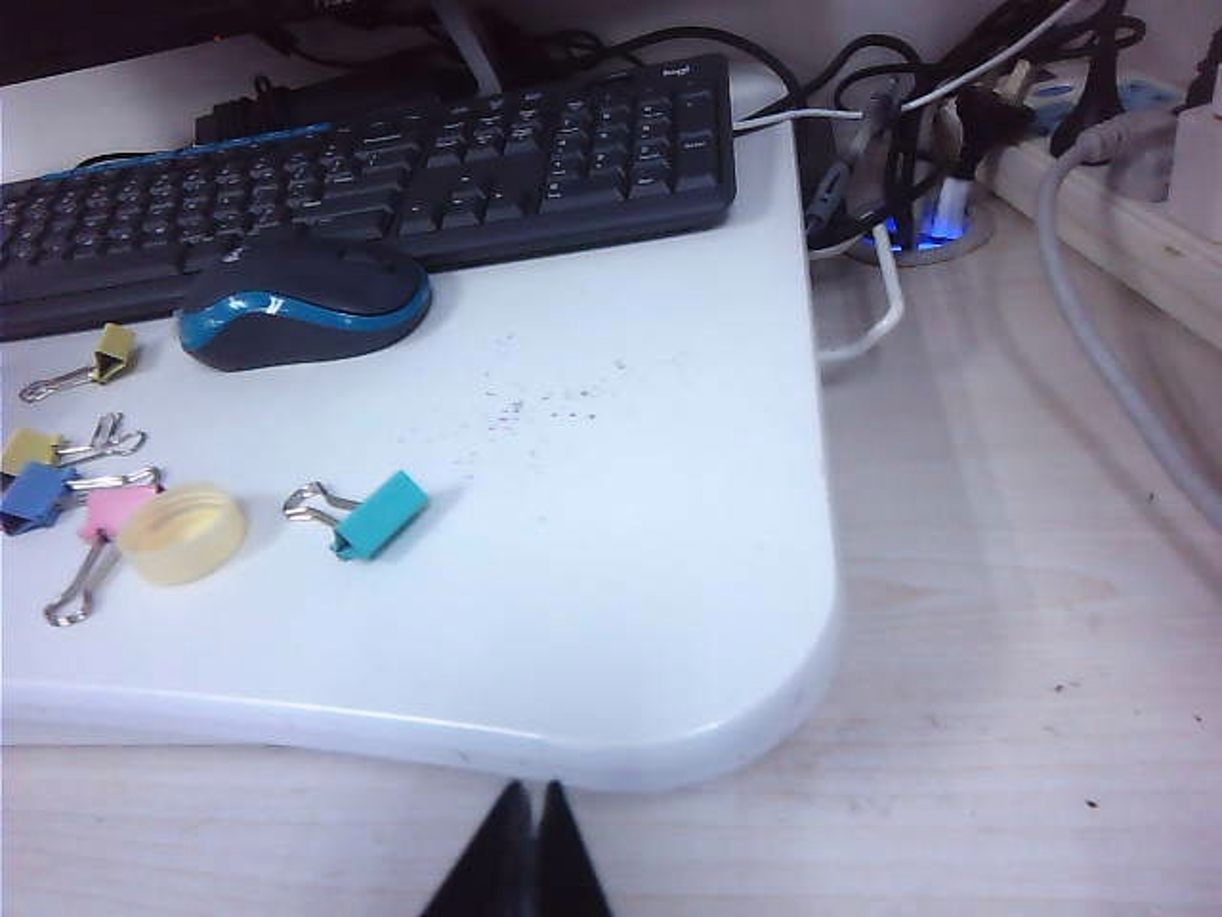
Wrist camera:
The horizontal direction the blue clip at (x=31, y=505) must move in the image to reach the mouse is right.
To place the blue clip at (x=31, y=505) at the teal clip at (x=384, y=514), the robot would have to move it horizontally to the right in the image.
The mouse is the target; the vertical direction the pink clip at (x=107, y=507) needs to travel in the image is up.
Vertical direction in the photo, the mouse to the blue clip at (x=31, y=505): down.
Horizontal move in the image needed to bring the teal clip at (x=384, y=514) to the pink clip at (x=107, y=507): left.
